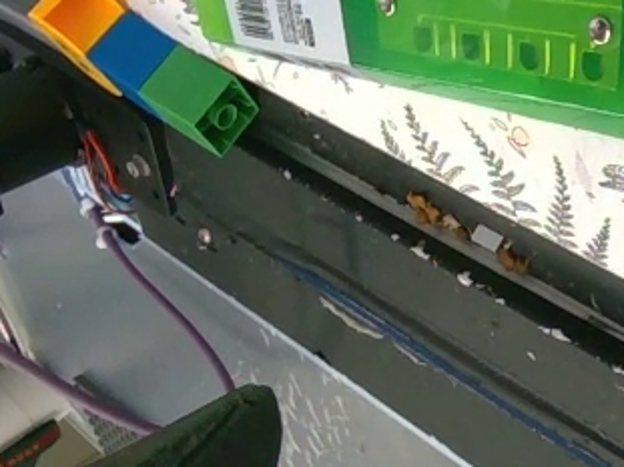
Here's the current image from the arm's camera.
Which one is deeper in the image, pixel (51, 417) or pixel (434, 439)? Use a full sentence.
Of pixel (434, 439) and pixel (51, 417), the one with the larger depth is pixel (51, 417).

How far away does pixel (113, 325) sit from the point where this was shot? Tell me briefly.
Along the camera's viewing axis, pixel (113, 325) is 77.8 cm out.

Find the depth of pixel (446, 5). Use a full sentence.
From the look of it, pixel (446, 5) is 29.3 cm from the camera.

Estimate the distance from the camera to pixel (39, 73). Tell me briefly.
Looking through the camera, pixel (39, 73) is about 57.0 cm away.

